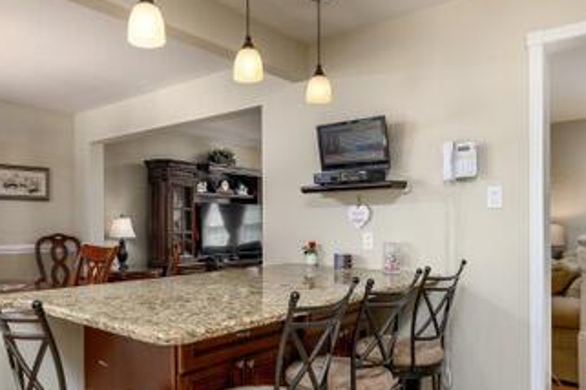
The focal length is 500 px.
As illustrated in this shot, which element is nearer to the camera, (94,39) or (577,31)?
(577,31)

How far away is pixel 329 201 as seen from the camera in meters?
3.37

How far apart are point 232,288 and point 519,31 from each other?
1958 mm

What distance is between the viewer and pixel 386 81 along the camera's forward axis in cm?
319

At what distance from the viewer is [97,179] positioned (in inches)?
206

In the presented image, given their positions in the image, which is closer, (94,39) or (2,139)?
(94,39)

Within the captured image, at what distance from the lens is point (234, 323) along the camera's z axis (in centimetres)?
138

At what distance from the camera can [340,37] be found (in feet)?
11.2

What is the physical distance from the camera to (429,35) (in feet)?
10.1

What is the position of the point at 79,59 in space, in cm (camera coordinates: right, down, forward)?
(-160, -99, 370)

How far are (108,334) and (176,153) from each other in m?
4.48

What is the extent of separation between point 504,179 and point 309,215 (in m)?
1.23

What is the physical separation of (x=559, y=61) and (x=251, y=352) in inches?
140

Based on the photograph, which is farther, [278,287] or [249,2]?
[249,2]

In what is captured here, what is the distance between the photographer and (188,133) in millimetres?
6248

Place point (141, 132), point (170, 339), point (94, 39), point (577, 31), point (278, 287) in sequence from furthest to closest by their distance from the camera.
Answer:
1. point (141, 132)
2. point (94, 39)
3. point (577, 31)
4. point (278, 287)
5. point (170, 339)

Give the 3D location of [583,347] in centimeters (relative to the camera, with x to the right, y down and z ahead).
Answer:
(202, 109, 367)

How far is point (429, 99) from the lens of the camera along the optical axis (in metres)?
3.03

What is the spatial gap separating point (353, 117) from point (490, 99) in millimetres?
797

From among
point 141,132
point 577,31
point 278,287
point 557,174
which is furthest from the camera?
point 557,174

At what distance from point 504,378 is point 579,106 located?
4.26 metres

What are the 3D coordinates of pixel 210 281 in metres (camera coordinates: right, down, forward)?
(-0.41, 0.43, 2.41)

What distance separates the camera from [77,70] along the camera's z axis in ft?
13.0
